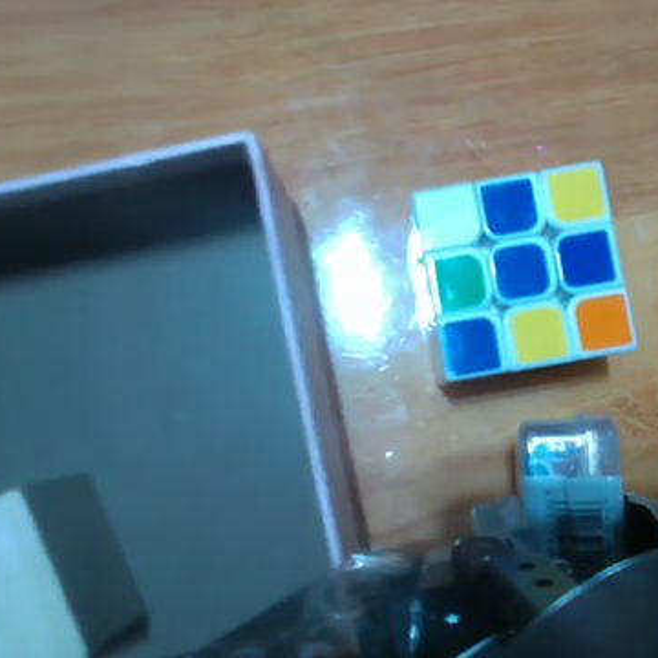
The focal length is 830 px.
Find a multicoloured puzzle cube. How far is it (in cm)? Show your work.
Location: (521, 265)
Endpoints: (508, 177), (539, 366)
Size in pixels = √((539 - 508)² + (366 - 177)²) = 192 px
Physical size ≈ 5.4 cm
Distance = focal length · physical size / size in pixels = 830 · 5.4 / 192 = 23.3 cm
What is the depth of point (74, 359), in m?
0.28
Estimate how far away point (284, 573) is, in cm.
27.5
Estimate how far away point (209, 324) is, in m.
0.28
